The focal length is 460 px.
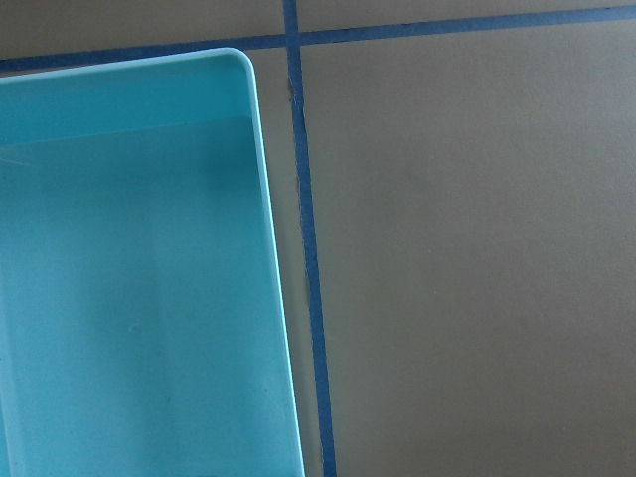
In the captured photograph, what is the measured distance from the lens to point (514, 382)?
0.36m

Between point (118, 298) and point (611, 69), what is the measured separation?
0.42 meters

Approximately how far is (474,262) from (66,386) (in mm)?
331

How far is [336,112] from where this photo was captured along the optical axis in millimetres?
357

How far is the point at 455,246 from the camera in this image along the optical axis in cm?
35.9

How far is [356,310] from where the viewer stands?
0.36m

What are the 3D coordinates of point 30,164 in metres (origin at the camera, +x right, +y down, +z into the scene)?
(-0.222, -0.056, 0.352)

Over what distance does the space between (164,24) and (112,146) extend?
0.10 meters

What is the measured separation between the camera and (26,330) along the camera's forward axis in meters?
0.35

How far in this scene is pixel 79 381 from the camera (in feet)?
1.16

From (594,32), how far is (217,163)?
313 mm

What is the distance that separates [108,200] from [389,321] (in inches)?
9.29

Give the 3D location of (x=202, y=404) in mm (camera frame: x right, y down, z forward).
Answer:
(-91, 130, 356)

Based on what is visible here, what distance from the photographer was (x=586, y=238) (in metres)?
0.36

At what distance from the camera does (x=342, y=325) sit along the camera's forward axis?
14.12 inches

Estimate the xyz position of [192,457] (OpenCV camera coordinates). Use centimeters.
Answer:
(-9.8, 17.1, 35.6)

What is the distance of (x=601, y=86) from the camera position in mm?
359

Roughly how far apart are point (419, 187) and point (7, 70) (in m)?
0.33
